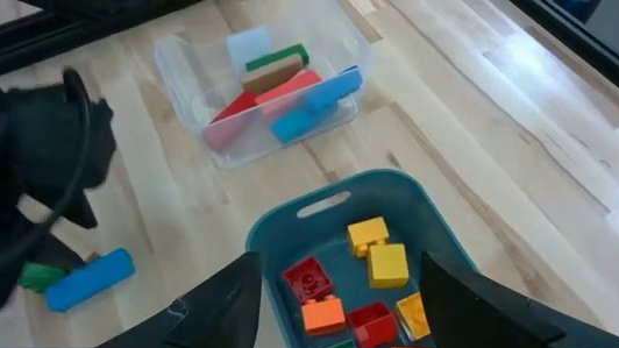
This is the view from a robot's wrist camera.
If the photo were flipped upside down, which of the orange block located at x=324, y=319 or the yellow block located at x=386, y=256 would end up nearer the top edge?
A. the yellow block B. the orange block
B
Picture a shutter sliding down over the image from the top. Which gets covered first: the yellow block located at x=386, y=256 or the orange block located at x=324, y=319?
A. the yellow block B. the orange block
A
